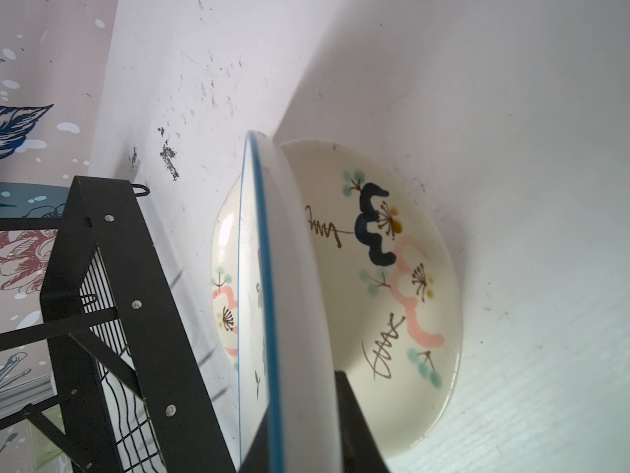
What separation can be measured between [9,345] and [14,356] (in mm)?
737

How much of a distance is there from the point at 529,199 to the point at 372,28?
12.5cm

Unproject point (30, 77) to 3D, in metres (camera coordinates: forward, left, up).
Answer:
(0.374, 0.408, 0.214)

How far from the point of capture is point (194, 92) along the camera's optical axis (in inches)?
10.50

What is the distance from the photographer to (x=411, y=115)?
0.148m

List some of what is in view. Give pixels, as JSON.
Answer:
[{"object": "cream painted plate", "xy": [386, 266]}]

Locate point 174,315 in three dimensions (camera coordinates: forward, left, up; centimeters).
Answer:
(27.0, 14.3, -7.5)

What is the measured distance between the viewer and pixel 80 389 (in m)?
0.397

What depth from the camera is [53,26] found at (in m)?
0.357

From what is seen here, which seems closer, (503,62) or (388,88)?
(503,62)

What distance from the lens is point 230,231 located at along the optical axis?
171mm

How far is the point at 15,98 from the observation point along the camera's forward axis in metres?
0.379

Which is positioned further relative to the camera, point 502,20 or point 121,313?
point 121,313

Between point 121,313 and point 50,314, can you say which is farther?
point 50,314

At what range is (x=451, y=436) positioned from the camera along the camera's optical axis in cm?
15.3

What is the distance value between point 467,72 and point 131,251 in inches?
12.50

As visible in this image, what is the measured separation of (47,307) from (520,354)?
604 mm

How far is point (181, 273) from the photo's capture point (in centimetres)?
30.5
